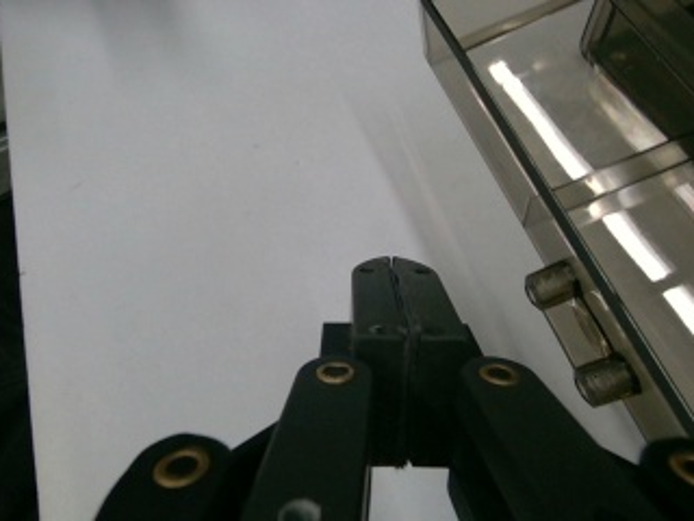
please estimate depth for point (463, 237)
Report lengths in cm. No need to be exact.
18 cm.
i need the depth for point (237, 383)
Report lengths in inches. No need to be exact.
7 in.
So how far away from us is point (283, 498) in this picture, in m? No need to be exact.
0.05 m.
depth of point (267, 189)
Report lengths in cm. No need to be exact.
20 cm.
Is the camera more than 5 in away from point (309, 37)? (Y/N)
Y.
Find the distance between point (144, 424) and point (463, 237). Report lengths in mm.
135 mm.
